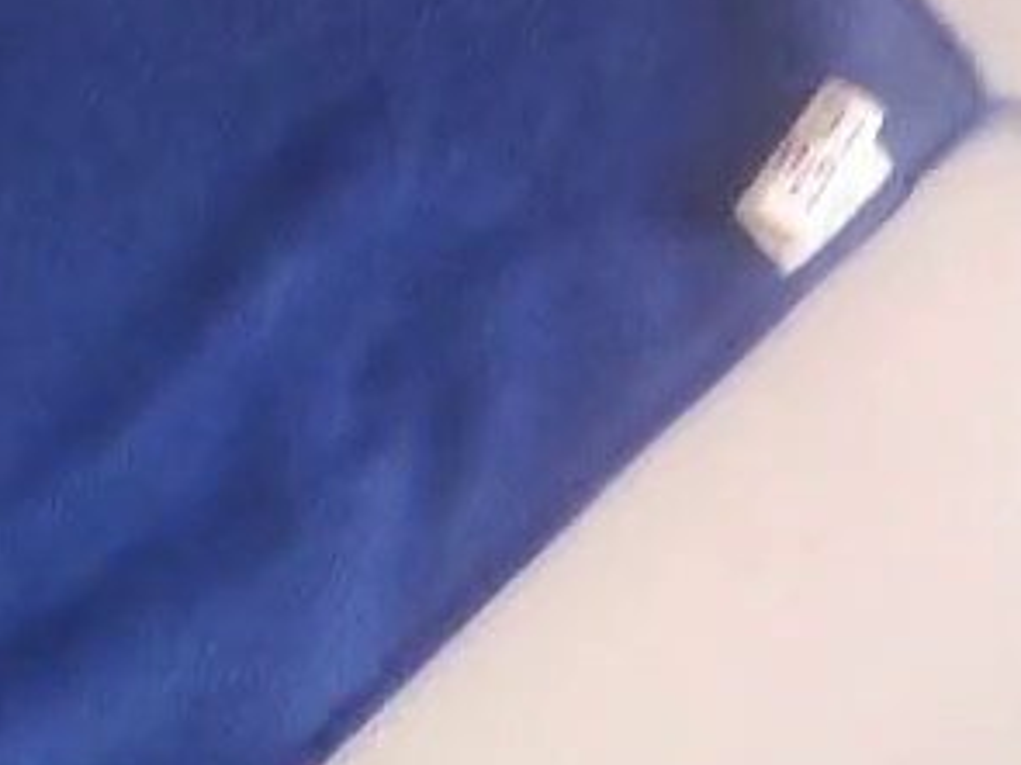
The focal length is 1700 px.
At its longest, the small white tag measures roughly 3cm.
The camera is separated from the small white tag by 29cm.
